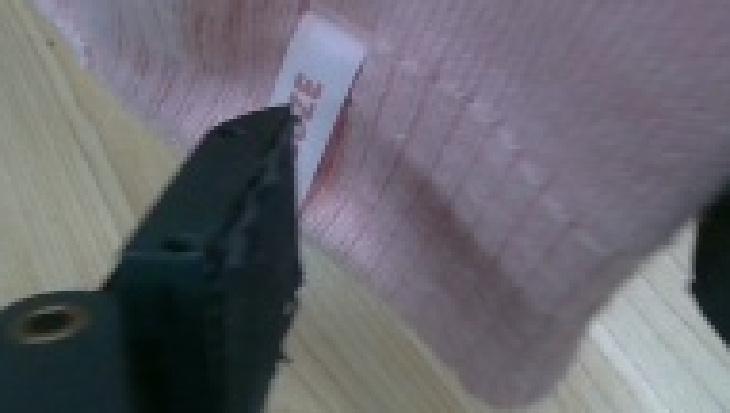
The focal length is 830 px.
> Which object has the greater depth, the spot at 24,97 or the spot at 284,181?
spot at 24,97
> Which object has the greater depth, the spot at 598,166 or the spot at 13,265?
spot at 13,265
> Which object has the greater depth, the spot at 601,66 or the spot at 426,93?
spot at 426,93
